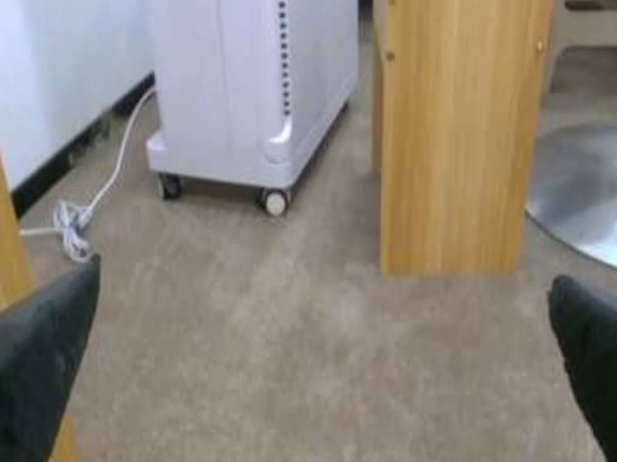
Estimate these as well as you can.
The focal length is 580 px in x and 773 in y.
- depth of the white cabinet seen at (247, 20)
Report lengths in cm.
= 105.1
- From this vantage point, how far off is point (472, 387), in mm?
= 797
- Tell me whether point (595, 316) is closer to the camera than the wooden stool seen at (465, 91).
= Yes
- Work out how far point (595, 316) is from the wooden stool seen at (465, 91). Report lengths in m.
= 0.813
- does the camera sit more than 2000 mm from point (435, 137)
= No
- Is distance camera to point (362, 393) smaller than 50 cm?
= No
